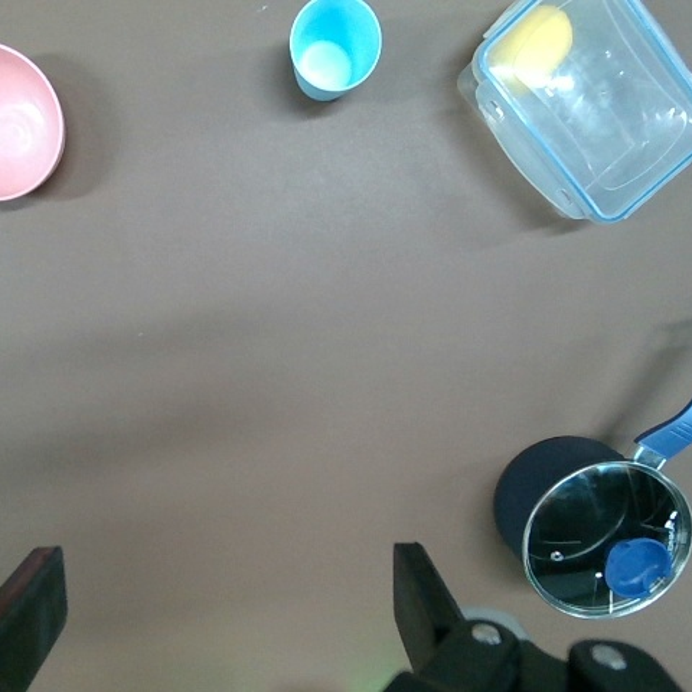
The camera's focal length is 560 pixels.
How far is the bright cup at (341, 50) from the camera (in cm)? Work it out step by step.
Physical size ≈ 8.0 cm
Opposite edges: (290, 50), (379, 50)
Apparent size = 379 - 290 = 89 px
Depth = focal length * physical size / apparent size = 560 * 8.0 / 89 = 50.3 cm
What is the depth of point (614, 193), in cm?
51.6
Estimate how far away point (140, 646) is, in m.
0.663
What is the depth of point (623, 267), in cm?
57.9
